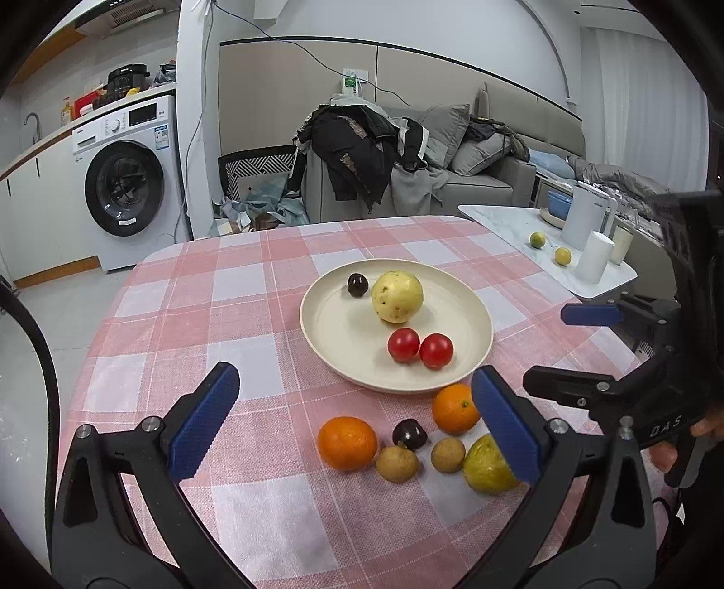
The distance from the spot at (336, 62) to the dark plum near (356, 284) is 69.4 inches.
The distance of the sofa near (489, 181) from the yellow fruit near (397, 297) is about 59.5 inches.
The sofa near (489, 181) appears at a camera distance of 55.8 inches.
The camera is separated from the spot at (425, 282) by 13.5 inches.
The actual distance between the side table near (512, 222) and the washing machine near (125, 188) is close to 70.5 inches.
